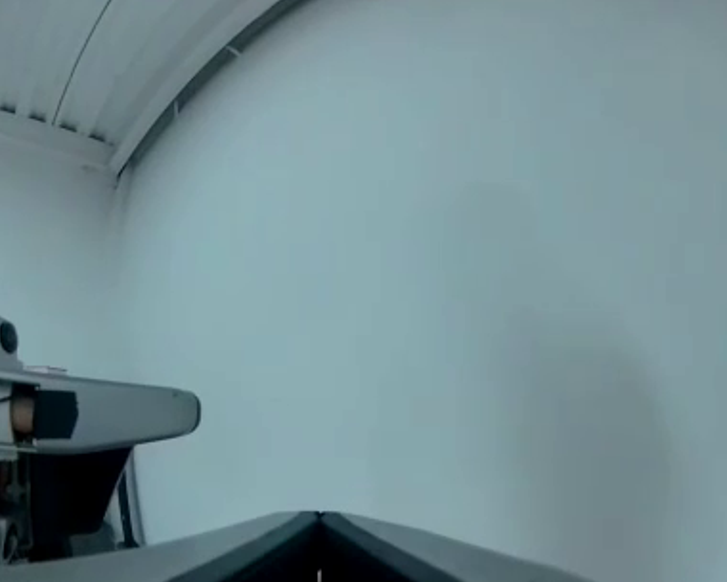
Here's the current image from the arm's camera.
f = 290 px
**Question:** Estimate the distance that separates the spot at (125,347) and the spot at (140,322). [millimeters] Return JSON.
**Answer:** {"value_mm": 242}

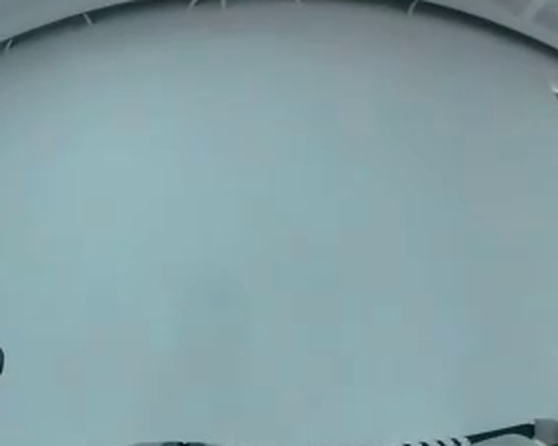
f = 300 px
**Question:** Estimate the distance that separates the spot at (156,247) and the spot at (292,113). [millimeters] Return JSON.
**Answer:** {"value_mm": 737}

